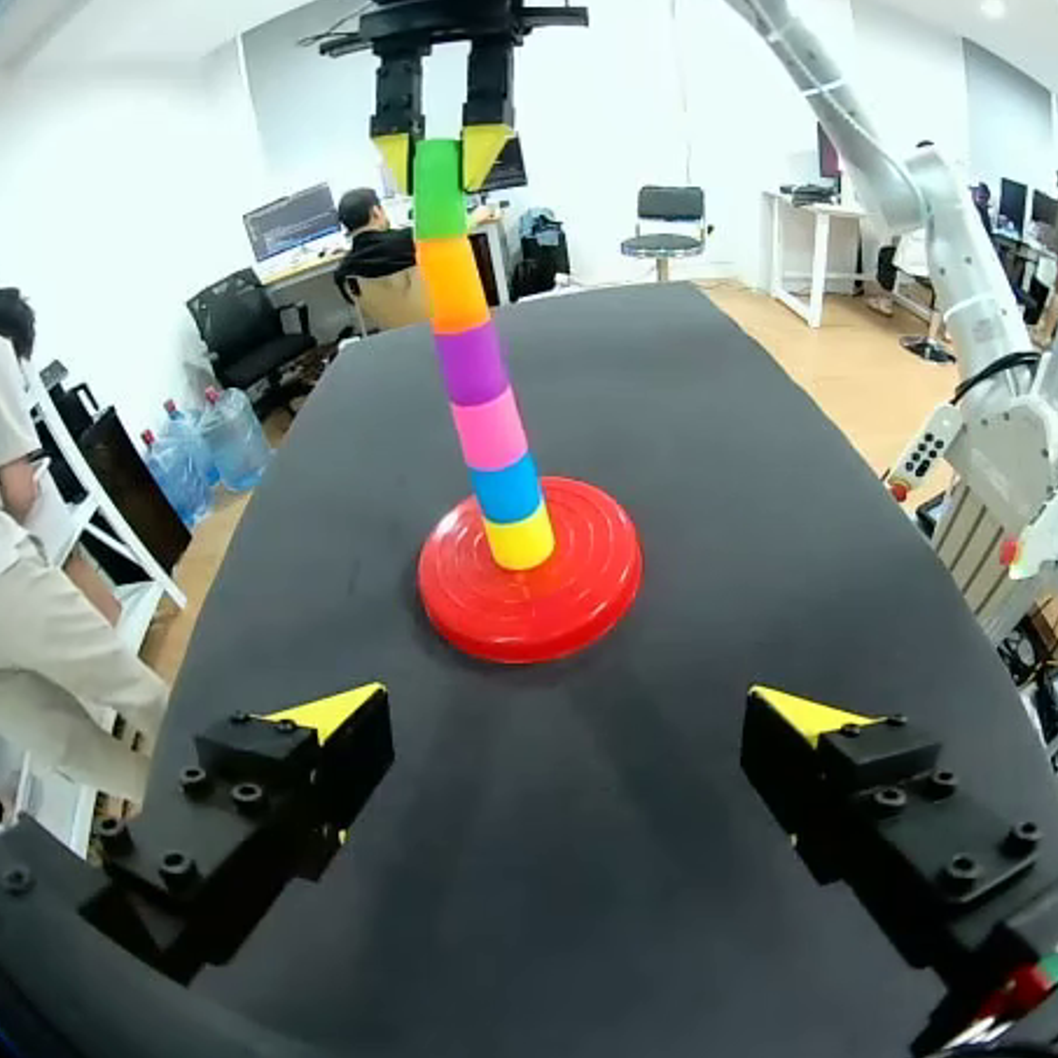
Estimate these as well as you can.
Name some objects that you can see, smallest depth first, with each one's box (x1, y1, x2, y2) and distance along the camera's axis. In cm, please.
1. red round base: [418, 476, 642, 663], 32.8 cm
2. blue water bottle: [142, 430, 210, 528], 161.3 cm
3. beige chair: [348, 266, 430, 332], 186.6 cm
4. black office chair: [187, 269, 315, 416], 208.2 cm
5. black office chair: [621, 187, 712, 283], 215.8 cm
6. white desk: [259, 210, 511, 306], 229.4 cm
7. computer monitor: [243, 182, 339, 262], 248.6 cm
8. white desk: [764, 192, 873, 329], 258.5 cm

